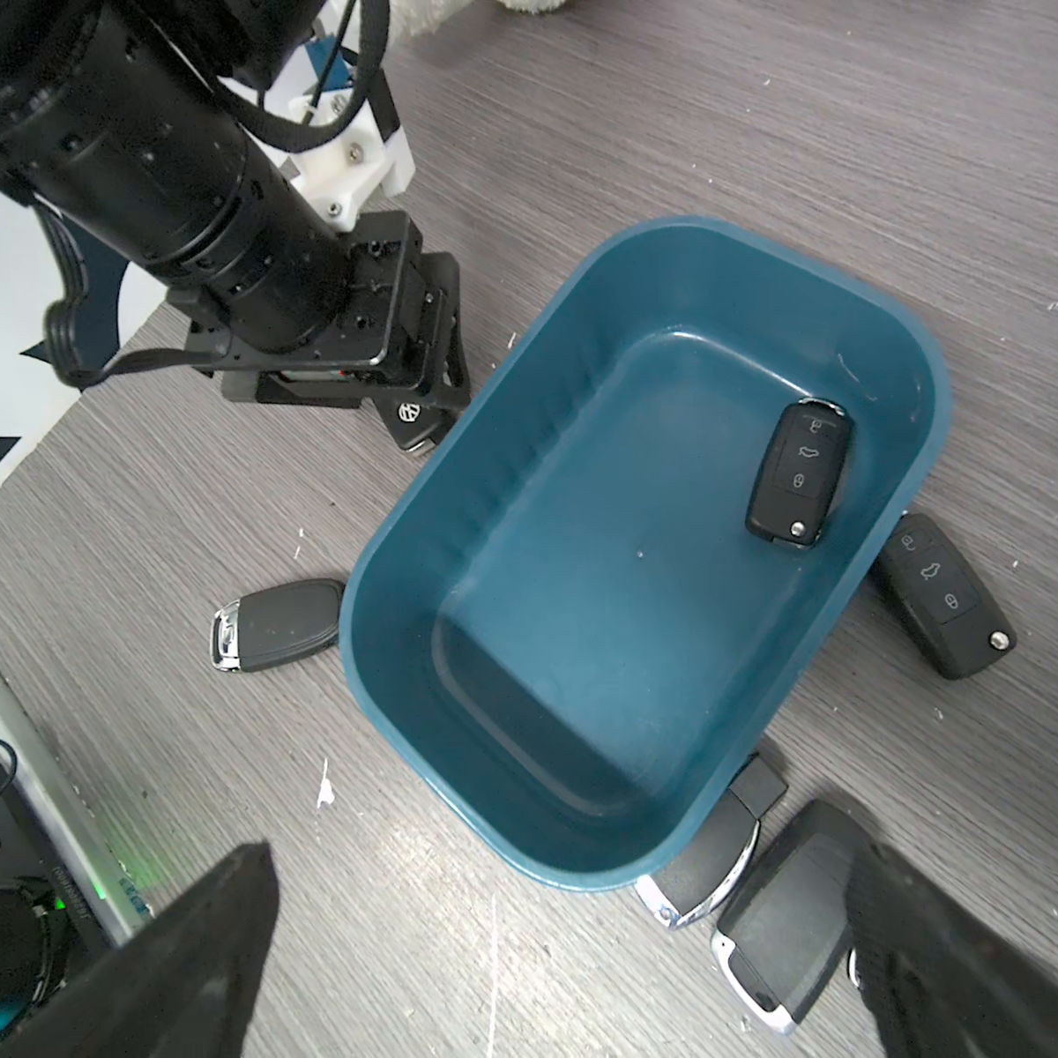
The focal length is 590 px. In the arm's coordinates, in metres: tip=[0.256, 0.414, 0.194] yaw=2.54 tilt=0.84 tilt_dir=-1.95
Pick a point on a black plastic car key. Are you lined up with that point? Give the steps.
Black plastic car key: pixel (784, 935)
Spot straight below the gripper: (666, 816)
Gap right in the picture ≈ 0.037 m
Gap up in the picture ≈ -0.039 m
Picture right, in the arm's axes = (cos(yaw), sin(yaw)) = (cos(2.54), sin(2.54)) = (-0.824, 0.566)
Picture up, in the arm's axes = (-sin(yaw), cos(yaw)) = (-0.566, -0.824)
Move = gap right × picture right + gap up × picture up = 0.037 × (-0.824, 0.566) + (-0.039) × (-0.566, -0.824) = (-0.008, 0.053) m
New position = tip + move = (0.256, 0.414) + (-0.008, 0.053) = (0.248, 0.467) m
Distance to move = √((-0.008)² + 0.053²) = 0.054 m
Lined up (within 0.02 m)? 0.054 ≥ 0.02, so no
